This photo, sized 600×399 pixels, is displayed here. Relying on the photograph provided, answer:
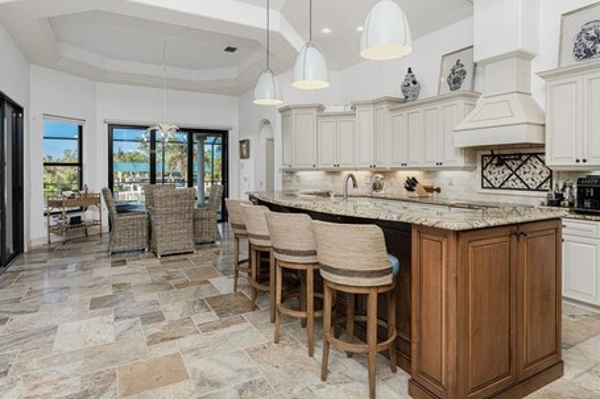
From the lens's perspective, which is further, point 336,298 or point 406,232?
point 336,298

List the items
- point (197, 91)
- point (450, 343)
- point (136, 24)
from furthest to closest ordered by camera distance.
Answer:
point (197, 91) > point (136, 24) > point (450, 343)

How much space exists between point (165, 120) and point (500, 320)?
7.82 m

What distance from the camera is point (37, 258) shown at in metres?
5.52

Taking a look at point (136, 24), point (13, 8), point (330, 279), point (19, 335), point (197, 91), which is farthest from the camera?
point (197, 91)

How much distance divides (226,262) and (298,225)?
2905 mm

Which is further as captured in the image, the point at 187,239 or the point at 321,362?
the point at 187,239

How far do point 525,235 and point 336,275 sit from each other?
1.11m

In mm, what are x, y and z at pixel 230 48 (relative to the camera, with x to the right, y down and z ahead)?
(-1224, -2691, 6451)

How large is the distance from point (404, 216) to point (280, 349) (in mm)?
1449

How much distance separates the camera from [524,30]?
395 centimetres

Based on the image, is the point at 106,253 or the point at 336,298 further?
the point at 106,253

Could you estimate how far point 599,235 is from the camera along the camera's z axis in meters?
3.22

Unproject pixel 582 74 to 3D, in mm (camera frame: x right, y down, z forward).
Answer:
(2746, -1219, 3438)

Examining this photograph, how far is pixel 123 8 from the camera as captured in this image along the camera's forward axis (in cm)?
410

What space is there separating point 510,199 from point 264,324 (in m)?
3.32

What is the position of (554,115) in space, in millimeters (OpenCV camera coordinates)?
(2630, -873, 3688)

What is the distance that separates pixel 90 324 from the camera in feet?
10.7

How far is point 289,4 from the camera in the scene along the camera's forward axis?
15.3ft

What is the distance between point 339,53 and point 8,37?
485 cm

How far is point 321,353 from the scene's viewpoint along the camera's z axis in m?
2.71

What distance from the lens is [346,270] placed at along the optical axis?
2.20 meters

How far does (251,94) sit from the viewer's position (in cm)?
824
